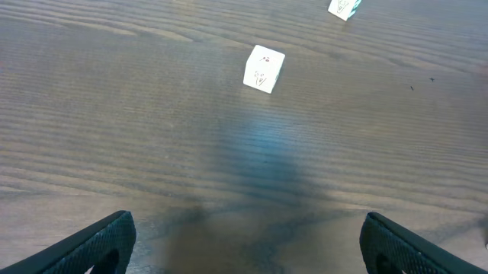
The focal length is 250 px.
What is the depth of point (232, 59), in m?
0.270
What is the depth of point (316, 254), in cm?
17.9
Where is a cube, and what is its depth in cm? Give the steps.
Location: (264, 60)
Edge pixels: (255, 87), (269, 49)
Size in pixels = sqrt((269 - 255)^2 + (87 - 49)^2) = 40 px
True size: about 3.9 cm
Distance from the camera = focal length * true size / size in pixels = 250 * 3.9 / 40 = 24.4 cm
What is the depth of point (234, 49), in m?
0.279
